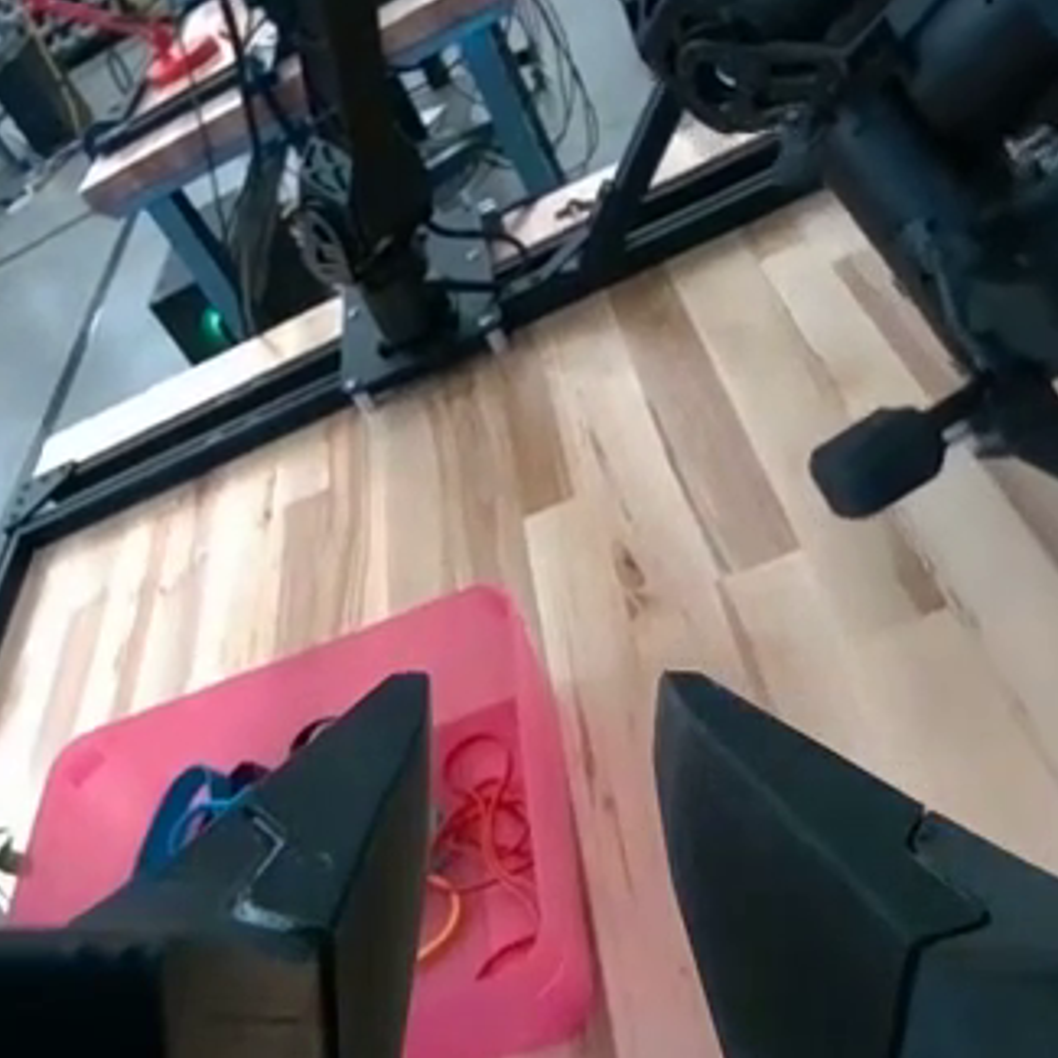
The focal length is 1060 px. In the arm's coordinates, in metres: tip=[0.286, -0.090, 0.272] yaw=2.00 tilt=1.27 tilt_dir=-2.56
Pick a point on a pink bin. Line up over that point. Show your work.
Pink bin: pixel (291, 698)
Where the gripper would land: below the image
Offset right in the image ~ -0.218 m
Offset up in the image ~ 0.278 m
Image right, in the arm's axes = (cos(yaw), sin(yaw)) = (cos(2.00), sin(2.00)) = (-0.416, 0.909)
Image up, in the arm's axes = (-sin(yaw), cos(yaw)) = (-0.909, -0.416)
Move = offset right * image right + offset up * image up = -0.218 * (-0.416, 0.909) + 0.278 * (-0.909, -0.416) = (-0.162, -0.314) m
Goal = tip + move = (0.286, -0.090) + (-0.162, -0.314) = (0.124, -0.404) m
Distance to move = sqrt((-0.162)**2 + (-0.314)**2) = 0.353 m
Already lined up (within 0.02 m)? 0.353 >= 0.02, so no
